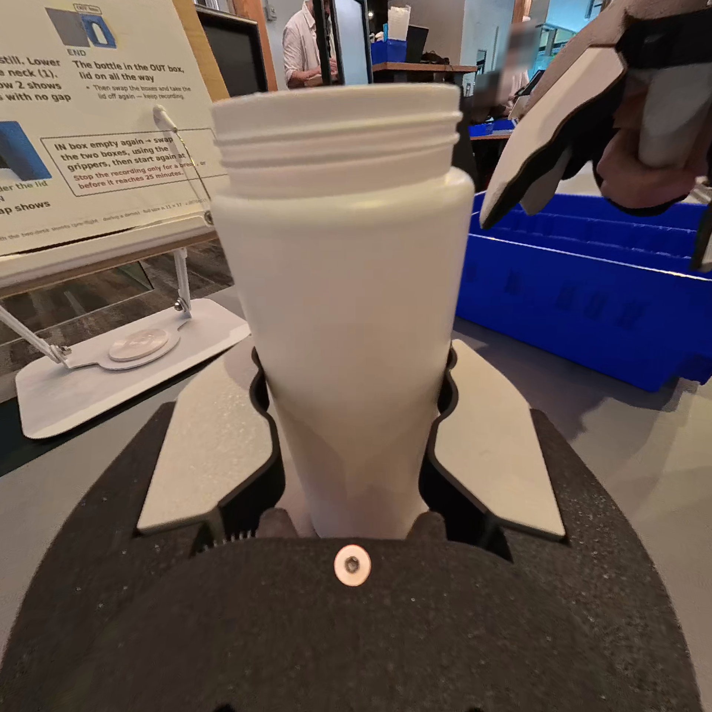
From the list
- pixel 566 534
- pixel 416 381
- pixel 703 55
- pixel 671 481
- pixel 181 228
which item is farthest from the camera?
pixel 181 228

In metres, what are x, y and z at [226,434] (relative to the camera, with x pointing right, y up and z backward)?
(-0.034, -0.020, -0.078)

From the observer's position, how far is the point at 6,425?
278 mm

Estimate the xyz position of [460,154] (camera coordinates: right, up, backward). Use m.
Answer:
(0.458, 0.880, -1.306)

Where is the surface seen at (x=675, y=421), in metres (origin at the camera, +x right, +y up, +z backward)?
(0.245, -0.050, -0.229)

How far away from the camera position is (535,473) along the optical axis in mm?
70

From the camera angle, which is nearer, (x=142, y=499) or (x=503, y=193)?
(x=142, y=499)

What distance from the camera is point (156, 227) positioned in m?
0.242

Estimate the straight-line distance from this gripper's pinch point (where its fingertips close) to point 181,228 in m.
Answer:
0.209

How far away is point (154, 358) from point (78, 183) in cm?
17.2

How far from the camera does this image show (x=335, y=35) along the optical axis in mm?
636

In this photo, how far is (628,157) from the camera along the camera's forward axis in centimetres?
17.6

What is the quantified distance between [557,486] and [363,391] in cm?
5.1

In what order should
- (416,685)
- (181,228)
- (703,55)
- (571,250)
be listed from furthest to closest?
1. (571,250)
2. (181,228)
3. (703,55)
4. (416,685)

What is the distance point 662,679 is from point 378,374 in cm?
6.8

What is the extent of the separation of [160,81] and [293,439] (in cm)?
33.1

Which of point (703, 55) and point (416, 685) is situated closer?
point (416, 685)

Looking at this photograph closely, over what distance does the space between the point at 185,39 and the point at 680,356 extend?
1.574 feet

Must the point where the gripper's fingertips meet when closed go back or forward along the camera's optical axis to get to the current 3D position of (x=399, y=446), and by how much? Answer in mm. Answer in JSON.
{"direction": "back", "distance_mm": 39}

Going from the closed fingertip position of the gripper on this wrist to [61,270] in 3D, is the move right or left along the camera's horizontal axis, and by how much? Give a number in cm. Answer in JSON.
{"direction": "left", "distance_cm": 21.1}

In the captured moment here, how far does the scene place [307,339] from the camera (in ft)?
0.252

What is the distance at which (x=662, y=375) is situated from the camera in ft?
0.779

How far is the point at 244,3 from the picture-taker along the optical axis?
2040mm

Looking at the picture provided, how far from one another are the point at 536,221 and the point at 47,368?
645mm

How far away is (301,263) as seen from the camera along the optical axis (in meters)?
0.064

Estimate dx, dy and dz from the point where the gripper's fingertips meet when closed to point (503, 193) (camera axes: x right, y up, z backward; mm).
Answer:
(75, 74, -6)

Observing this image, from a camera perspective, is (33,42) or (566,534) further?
(33,42)
